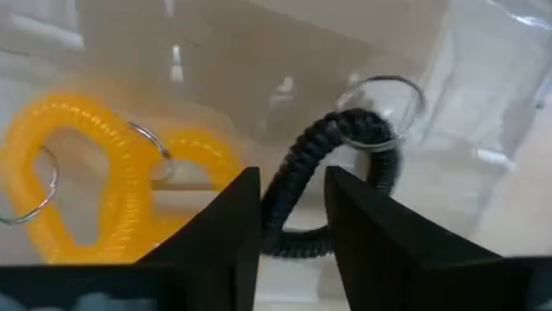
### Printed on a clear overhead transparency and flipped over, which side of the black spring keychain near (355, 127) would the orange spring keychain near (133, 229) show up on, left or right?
right

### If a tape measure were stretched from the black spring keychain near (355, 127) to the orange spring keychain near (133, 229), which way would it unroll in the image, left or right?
left

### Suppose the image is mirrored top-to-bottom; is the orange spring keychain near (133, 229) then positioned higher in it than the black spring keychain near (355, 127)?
yes

